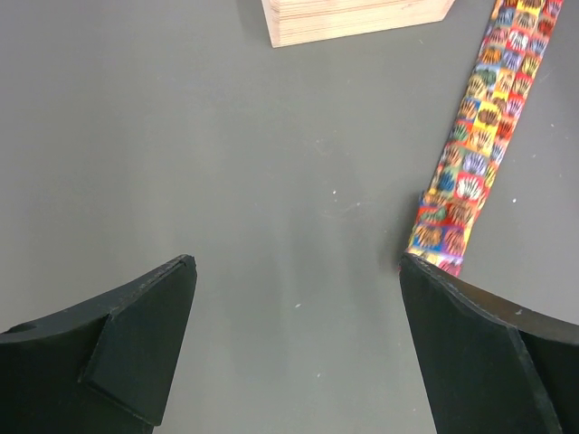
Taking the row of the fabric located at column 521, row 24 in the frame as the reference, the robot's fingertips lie below it.
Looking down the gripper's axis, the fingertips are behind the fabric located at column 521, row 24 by 26.1 centimetres.
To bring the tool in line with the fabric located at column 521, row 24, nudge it right.
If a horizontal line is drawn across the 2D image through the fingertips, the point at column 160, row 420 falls below it.
